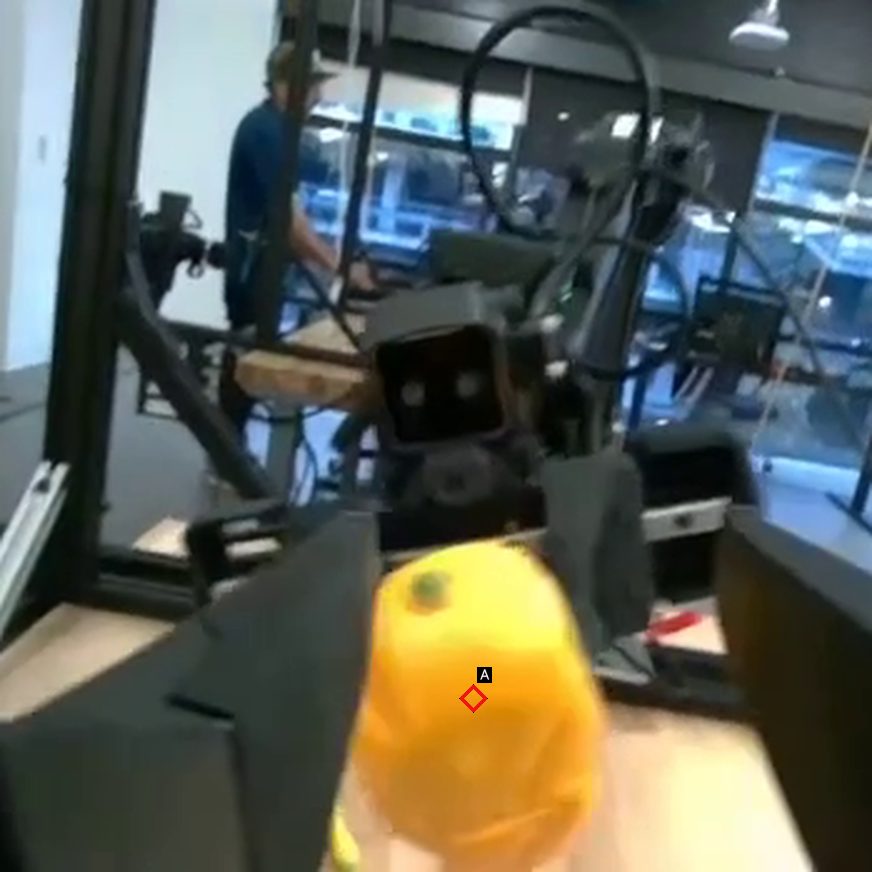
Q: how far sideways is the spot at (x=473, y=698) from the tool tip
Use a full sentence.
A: The left-right offset of the spot at (x=473, y=698) with respect to the end effector is 13 mm to the left.
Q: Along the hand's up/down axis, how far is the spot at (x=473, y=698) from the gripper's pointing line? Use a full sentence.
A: In the gripper frame, the vertical correction needed to align with the spot at (x=473, y=698) is 45 mm down.
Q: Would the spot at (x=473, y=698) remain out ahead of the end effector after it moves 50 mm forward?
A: No
